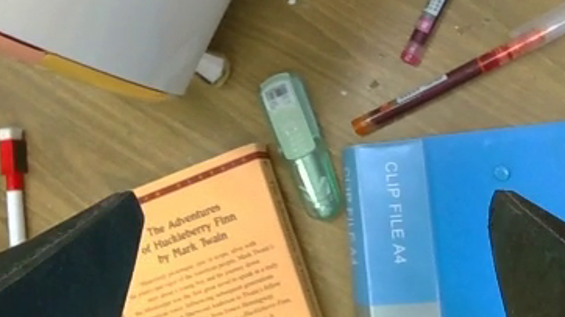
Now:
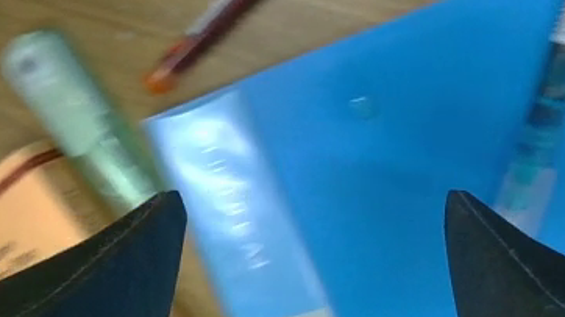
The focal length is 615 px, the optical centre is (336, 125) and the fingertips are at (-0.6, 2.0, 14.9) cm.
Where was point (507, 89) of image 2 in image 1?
out of view
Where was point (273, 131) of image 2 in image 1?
[436, 174]
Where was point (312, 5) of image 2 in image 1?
[476, 106]
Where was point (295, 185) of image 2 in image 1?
[442, 211]
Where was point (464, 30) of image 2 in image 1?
out of view
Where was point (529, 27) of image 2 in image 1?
out of view
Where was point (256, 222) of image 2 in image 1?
[406, 231]
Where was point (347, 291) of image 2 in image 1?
[458, 291]
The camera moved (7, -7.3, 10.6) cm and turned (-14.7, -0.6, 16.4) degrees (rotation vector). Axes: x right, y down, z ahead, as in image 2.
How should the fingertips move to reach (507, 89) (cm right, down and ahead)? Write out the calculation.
Same point in image 1: out of view, so can't triangulate
Estimated depth ~ 18.7 cm
Right of the camera = (x - centre x) * depth / focal length = (507 - 336) * 18.7 / 615 = 5.2 cm
Down from the camera = (y - centre y) * depth / focal length = (89 - 125) * 18.7 / 615 = -1.1 cm
Offset = (right, down, depth) - fingertips = (5.2, -1.1, 18.7) - (-0.6, 2.0, 14.9) = (5.8, -3.1, 3.8) cm
Is that point where the fingertips would close? no
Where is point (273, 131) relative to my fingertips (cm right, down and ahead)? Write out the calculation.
Same point in image 1: (436, 174)
Lens distortion: small
Corrected for the turn = (436, 174) rotated by (14.7, 0.6, -16.4) degrees = (432, -15)
Disparity in x = 432 - 273 = 159 px
Pixels from centre = 432 - 336 = 96 px
Depth = (focal length * move right - pixels from centre * move ahead) / disparity = (615 * 7 - 96 * 10.6) / 159 = (4305 - 1017.6) / 159 = 3287.4 / 159 = 20.7 cm
Right of the camera = (x - centre x) * depth / focal length = (273 - 336) * 20.7 / 615 = -2.1 cm
Down from the camera = (y - centre y) * depth / focal length = (131 - 125) * 20.7 / 615 = 0.2 cm
Offset = (right, down, depth) - fingertips = (-2.1, 0.2, 20.7) - (-0.6, 2.0, 14.9) = (-1.5, -1.8, 5.8) cm
Is that point where the fingertips would close? no
